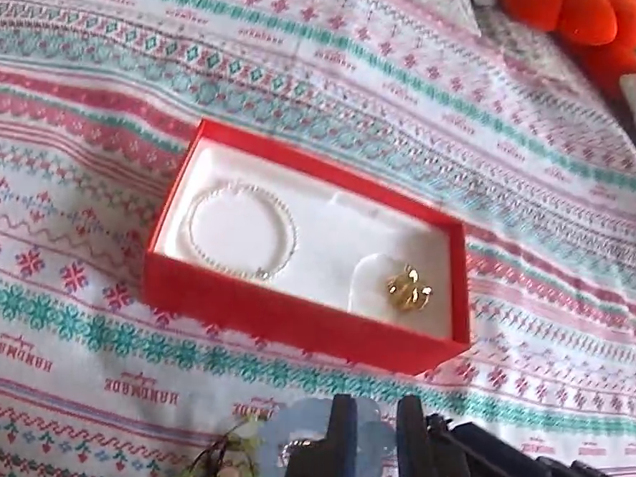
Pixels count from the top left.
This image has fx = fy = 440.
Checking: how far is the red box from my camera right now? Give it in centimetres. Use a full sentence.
In this image, the depth of the red box is roughly 20.0 centimetres.
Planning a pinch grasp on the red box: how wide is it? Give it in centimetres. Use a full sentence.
The real-world width of the red box is close to 10.8 centimetres.
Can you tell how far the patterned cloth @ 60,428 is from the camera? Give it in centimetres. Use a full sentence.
The picture puts the patterned cloth @ 60,428 at a depth of 16.4 centimetres.
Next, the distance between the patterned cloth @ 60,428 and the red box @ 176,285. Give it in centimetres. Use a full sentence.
The real-world distance between the patterned cloth @ 60,428 and the red box @ 176,285 is approximately 9.3 centimetres.
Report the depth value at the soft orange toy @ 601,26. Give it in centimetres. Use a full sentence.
From where the picture was taken, the soft orange toy @ 601,26 is about 61.9 centimetres away.
